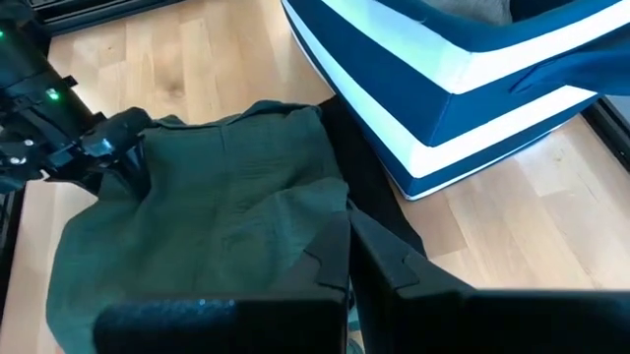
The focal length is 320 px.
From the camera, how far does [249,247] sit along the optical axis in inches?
12.29

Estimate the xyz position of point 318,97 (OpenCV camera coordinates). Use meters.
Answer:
(0.004, -0.111, 0.443)

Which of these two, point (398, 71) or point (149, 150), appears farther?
point (149, 150)

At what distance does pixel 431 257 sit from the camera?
336 millimetres

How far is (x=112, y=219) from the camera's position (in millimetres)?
350

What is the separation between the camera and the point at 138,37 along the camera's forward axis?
0.54m

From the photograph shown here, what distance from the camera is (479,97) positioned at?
6.84 inches

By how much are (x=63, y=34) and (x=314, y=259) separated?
0.73 m

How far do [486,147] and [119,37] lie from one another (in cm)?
59.9

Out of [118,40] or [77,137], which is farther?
[118,40]

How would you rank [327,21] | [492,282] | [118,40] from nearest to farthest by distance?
[327,21]
[492,282]
[118,40]

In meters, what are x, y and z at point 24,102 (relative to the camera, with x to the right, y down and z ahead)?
(-0.243, -0.063, 0.264)

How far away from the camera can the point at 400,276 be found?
0.06 meters

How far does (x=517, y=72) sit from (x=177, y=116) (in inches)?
16.61

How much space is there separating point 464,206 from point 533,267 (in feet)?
0.29

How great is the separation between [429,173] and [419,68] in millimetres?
130

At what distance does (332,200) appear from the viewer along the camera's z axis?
31.5cm

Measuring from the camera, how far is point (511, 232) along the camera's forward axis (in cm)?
33.7

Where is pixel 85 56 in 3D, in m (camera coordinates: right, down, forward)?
(-0.391, -0.206, 0.536)

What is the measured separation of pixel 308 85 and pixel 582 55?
33.5 centimetres

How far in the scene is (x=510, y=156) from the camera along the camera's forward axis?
0.37m

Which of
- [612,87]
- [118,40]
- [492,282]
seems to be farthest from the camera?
[118,40]
